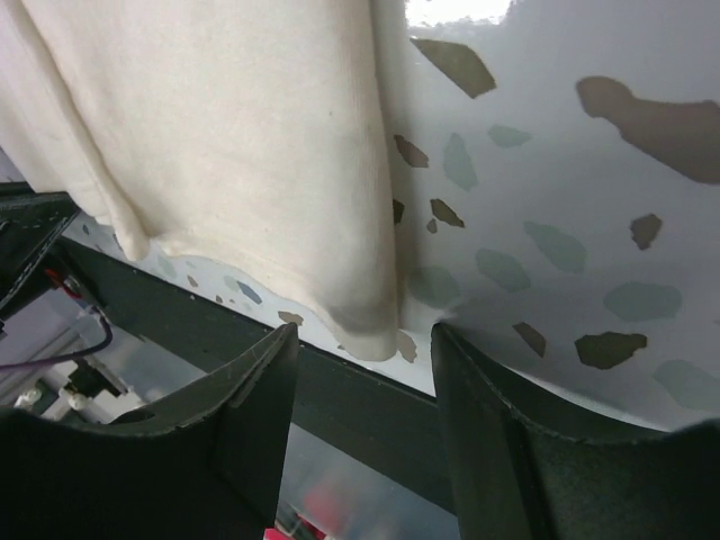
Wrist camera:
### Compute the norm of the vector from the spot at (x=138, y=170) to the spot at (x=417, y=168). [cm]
12.7 cm

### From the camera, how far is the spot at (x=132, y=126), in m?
0.159 m

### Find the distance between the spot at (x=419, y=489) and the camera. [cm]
26.8 cm

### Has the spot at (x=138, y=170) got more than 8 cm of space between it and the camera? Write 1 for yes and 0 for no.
1

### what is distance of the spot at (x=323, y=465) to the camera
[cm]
36.0 cm

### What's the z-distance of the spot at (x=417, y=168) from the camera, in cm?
10.8 cm

